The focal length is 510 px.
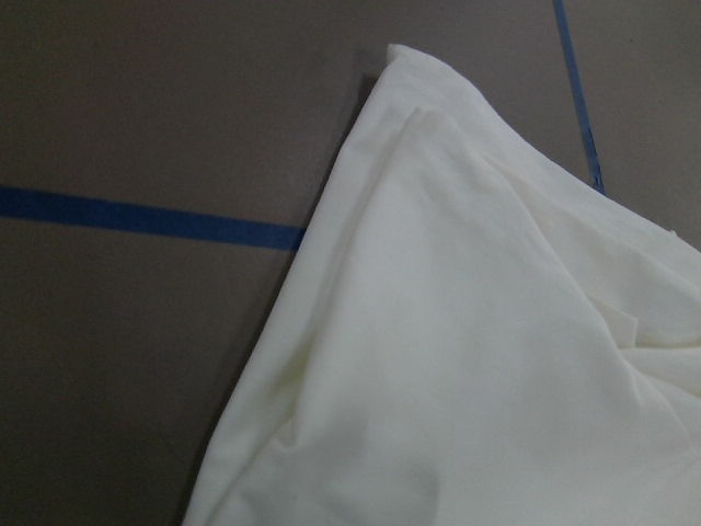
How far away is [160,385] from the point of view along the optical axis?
159 mm

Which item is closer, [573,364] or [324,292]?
[324,292]

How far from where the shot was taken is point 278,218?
0.641 ft

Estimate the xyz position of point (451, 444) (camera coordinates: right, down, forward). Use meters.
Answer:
(0.037, 0.066, 0.189)

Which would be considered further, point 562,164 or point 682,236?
point 682,236

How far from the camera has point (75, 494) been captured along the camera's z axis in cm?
14.1

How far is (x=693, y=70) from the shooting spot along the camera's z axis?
1.296ft

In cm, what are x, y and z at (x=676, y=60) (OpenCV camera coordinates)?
(24.8, -15.7, 38.6)

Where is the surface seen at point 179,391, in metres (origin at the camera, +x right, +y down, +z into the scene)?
(-0.054, 0.040, 0.160)

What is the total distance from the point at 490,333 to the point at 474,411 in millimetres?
32

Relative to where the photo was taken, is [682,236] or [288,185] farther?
[682,236]

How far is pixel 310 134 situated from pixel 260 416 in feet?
0.38

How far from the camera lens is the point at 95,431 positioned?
14.7cm

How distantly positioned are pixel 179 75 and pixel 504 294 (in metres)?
0.16

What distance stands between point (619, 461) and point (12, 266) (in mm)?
243

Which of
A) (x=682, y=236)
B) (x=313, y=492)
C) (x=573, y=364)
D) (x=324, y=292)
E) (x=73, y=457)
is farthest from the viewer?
(x=682, y=236)

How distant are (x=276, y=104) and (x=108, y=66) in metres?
0.06

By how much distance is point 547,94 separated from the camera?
297mm

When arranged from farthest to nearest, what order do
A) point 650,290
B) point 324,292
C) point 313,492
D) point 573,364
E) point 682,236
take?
1. point 682,236
2. point 650,290
3. point 573,364
4. point 324,292
5. point 313,492

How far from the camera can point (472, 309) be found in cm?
21.0

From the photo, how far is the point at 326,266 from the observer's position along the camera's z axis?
190mm

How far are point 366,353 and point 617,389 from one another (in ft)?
0.40

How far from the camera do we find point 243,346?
17.3 centimetres
